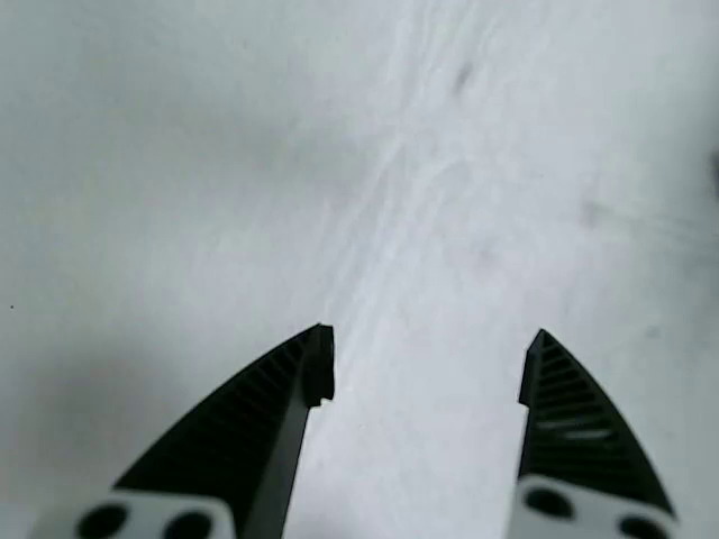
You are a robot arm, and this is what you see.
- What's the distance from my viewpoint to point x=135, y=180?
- The camera is 20.8 centimeters from point x=135, y=180.
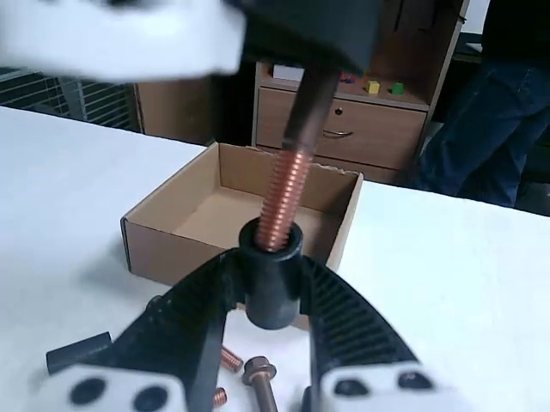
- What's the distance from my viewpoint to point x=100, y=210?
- The camera is 36.2 centimeters from point x=100, y=210.
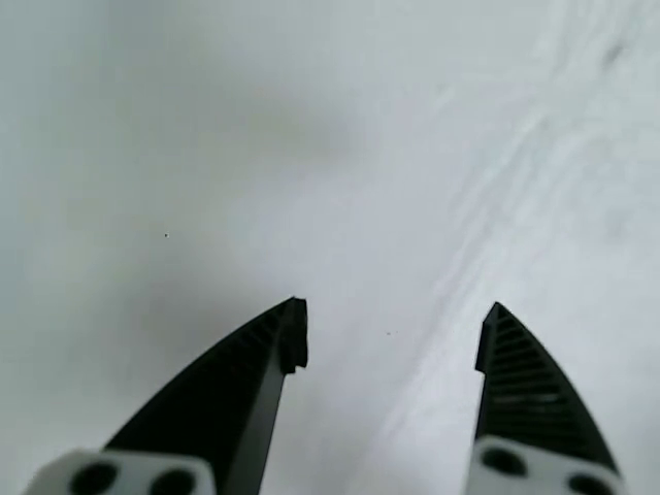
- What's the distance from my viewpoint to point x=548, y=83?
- The camera is 19.6 centimeters from point x=548, y=83.
